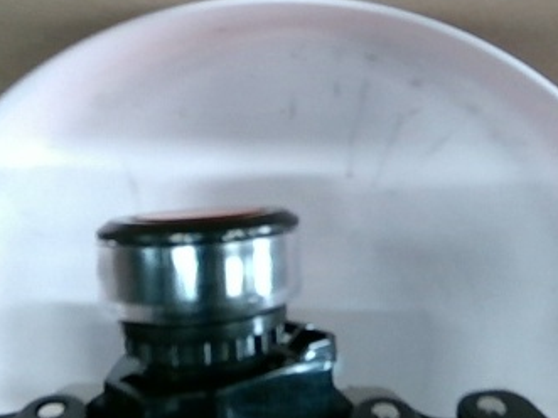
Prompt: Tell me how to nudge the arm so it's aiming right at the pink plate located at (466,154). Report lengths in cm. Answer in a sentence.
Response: Getting the TCP in line with the pink plate located at (466,154) takes 5.2 centimetres right and 5.4 centimetres up.

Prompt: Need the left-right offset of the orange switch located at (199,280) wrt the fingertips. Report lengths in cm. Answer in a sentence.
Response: The lateral offset of the orange switch located at (199,280) from the gripper fingertips is 0.4 centimetres left.

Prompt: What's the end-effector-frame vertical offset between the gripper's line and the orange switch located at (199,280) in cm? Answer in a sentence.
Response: Relative to where the jaws point in the wrist view, the orange switch located at (199,280) is 4.0 centimetres up.

